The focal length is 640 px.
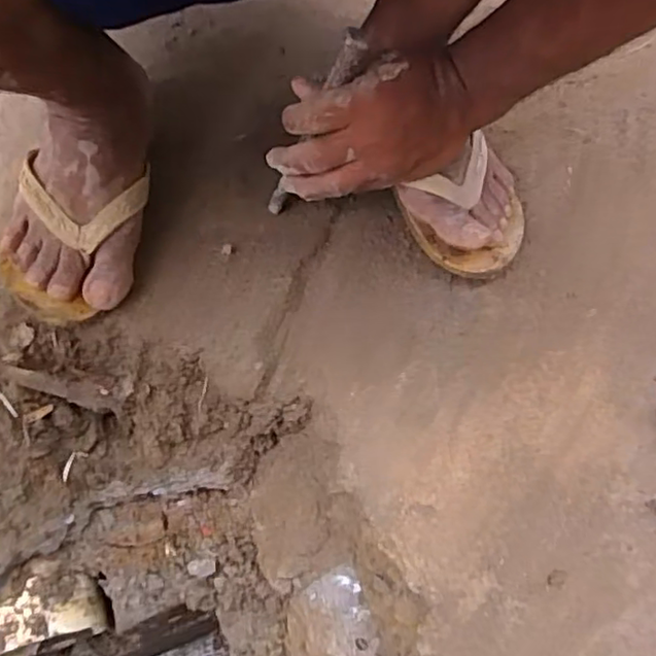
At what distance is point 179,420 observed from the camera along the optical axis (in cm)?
51.6

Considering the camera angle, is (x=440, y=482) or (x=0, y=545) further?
(x=0, y=545)

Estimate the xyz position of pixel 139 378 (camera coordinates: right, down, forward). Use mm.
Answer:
(-148, 40, 508)

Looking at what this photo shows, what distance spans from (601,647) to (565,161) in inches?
15.56

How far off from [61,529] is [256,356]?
223 millimetres

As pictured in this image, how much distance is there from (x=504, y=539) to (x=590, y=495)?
0.229 ft

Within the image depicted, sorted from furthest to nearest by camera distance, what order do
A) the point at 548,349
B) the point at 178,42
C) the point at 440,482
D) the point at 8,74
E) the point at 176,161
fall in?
the point at 178,42, the point at 176,161, the point at 548,349, the point at 440,482, the point at 8,74

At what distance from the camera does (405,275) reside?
509mm

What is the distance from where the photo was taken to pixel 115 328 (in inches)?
19.24

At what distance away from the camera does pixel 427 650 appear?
39.4cm

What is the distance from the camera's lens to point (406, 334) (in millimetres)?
488

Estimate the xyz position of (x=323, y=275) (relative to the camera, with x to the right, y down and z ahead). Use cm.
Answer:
(-0.3, -4.3, 51.9)

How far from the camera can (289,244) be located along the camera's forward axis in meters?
0.52

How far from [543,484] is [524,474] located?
0.01 metres

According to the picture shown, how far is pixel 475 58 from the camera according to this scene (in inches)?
16.45

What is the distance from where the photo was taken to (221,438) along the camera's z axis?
1.726 ft

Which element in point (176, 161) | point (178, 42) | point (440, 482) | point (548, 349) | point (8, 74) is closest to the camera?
point (8, 74)

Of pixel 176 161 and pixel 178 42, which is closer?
pixel 176 161

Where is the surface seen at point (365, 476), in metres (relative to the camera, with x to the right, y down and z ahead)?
(0.026, 0.103, 0.441)

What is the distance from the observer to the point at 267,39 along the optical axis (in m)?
0.63

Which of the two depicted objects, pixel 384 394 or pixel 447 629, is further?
pixel 384 394

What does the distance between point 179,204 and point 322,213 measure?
0.390 feet

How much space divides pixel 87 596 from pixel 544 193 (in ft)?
1.78
